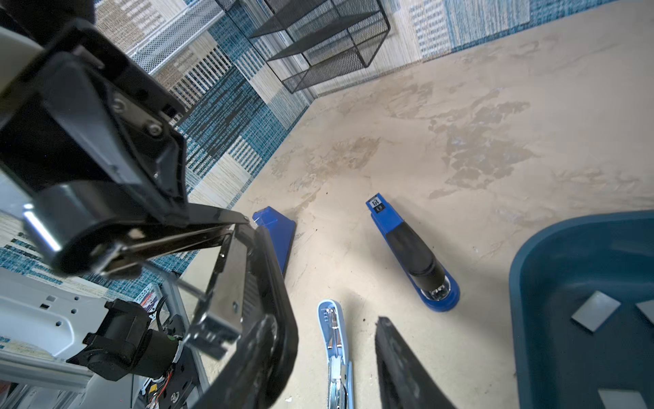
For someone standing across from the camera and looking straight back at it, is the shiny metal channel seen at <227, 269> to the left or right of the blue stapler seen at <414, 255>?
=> right
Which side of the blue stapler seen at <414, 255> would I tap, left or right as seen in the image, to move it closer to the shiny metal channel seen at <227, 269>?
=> right
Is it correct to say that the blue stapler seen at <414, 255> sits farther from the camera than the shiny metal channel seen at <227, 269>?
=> yes
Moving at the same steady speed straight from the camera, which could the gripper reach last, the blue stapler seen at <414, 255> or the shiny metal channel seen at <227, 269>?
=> the blue stapler
